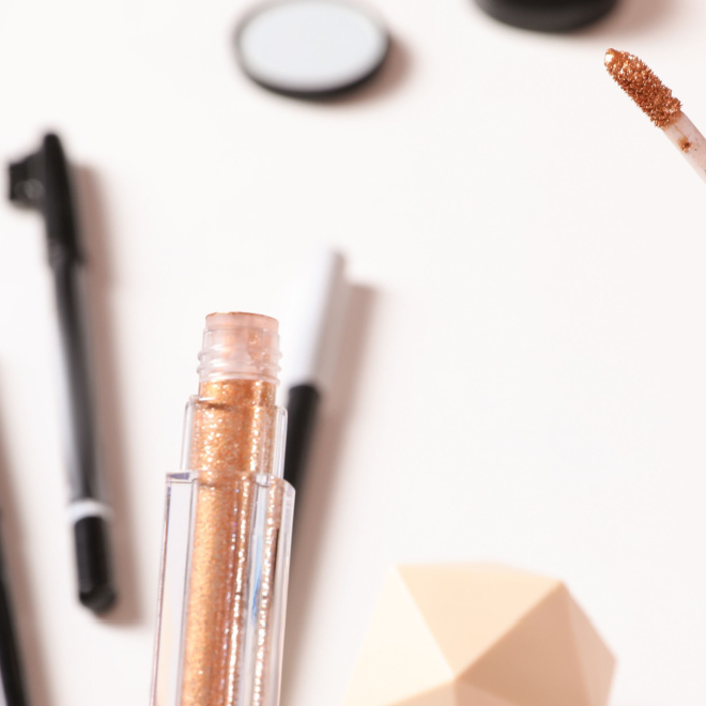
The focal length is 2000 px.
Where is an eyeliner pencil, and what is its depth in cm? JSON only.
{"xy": [78, 405], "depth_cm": 38.5}
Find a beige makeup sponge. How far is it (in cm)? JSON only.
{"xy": [480, 692], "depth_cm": 31.7}
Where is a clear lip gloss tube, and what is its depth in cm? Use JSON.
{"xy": [211, 684], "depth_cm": 26.4}
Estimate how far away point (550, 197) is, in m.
0.45
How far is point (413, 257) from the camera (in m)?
0.43
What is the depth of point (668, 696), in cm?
36.0
